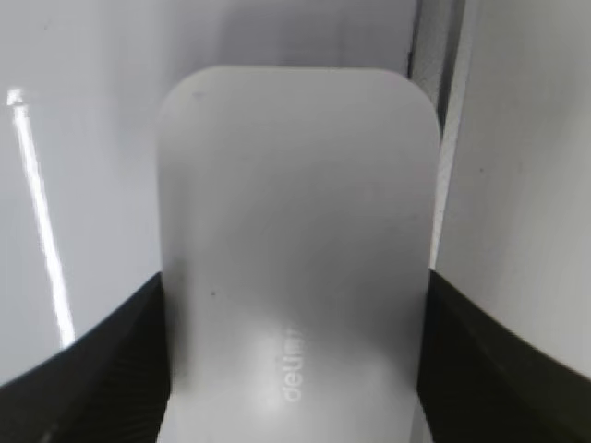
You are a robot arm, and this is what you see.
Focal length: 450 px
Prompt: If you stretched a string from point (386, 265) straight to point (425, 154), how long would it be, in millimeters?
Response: 26 mm

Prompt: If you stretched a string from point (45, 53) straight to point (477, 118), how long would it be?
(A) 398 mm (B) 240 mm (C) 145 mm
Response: (C)

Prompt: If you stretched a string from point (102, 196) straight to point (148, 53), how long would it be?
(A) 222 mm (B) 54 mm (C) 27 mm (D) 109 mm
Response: (B)

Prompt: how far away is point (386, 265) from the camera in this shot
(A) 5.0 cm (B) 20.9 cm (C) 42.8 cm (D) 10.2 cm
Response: (D)

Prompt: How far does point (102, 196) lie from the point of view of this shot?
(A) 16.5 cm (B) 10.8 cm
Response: (A)

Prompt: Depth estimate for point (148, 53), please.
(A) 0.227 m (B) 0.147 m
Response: (B)

